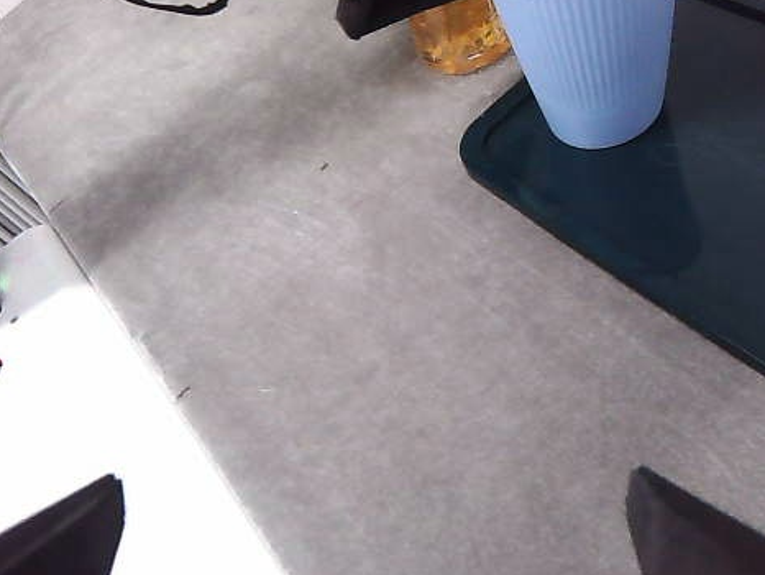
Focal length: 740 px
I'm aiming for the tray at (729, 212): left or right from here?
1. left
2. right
2. right
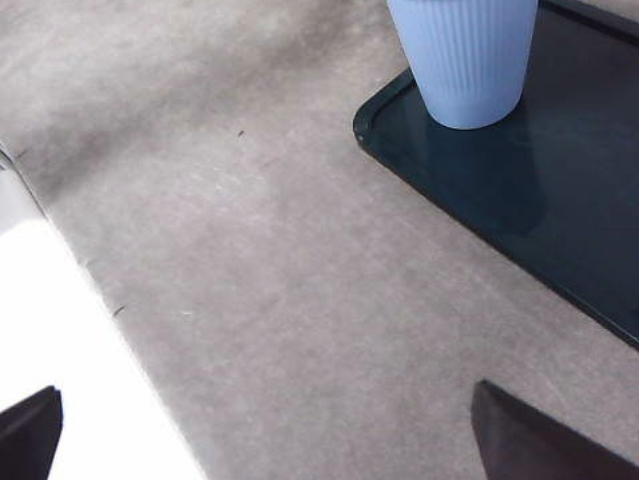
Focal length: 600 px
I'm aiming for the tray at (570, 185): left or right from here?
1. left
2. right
2. right
